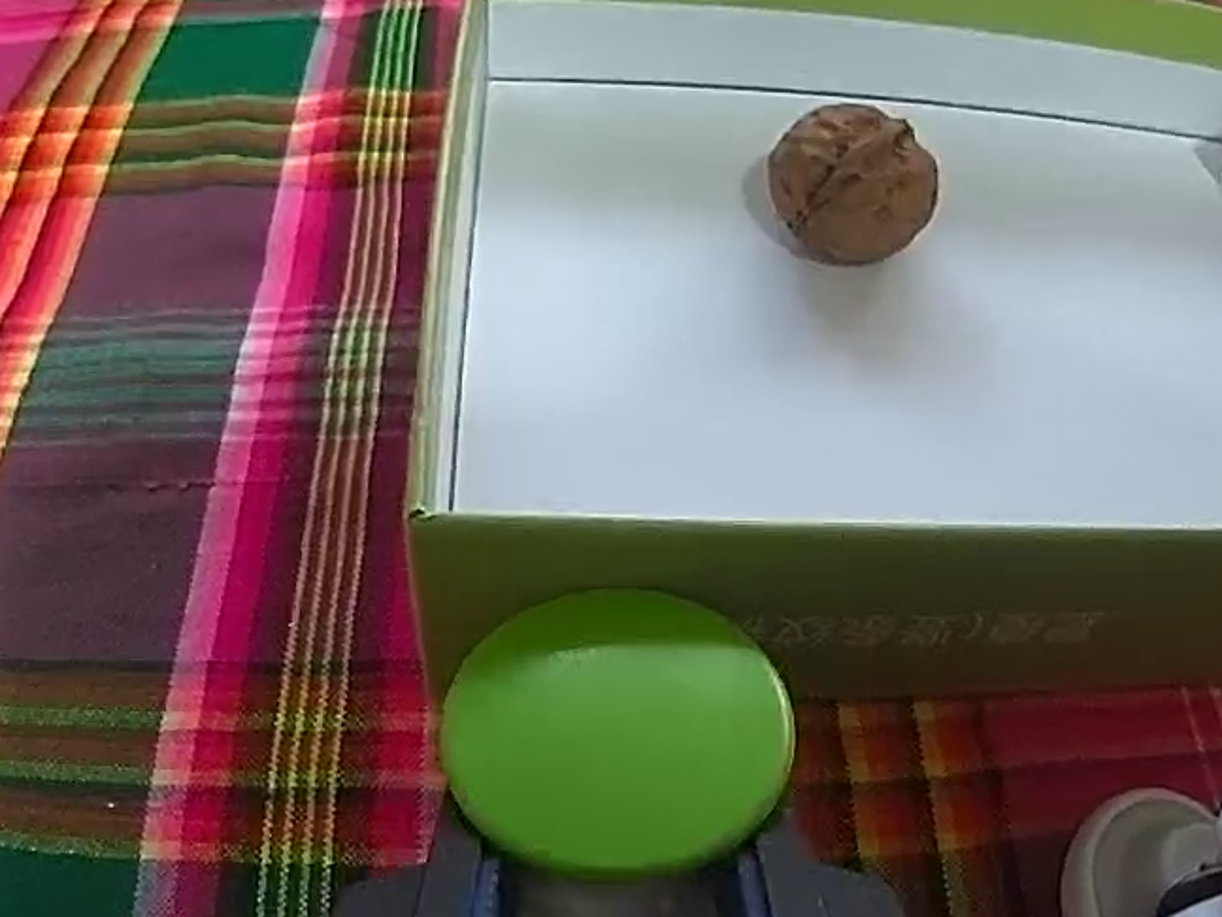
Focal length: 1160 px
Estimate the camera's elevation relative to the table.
12.8 cm.

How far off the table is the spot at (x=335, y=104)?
0.0 cm.

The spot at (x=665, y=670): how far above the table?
3.1 cm.

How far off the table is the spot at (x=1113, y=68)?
1.9 cm.

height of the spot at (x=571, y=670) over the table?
3.0 cm.

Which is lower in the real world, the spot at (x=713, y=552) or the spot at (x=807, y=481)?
The spot at (x=807, y=481).

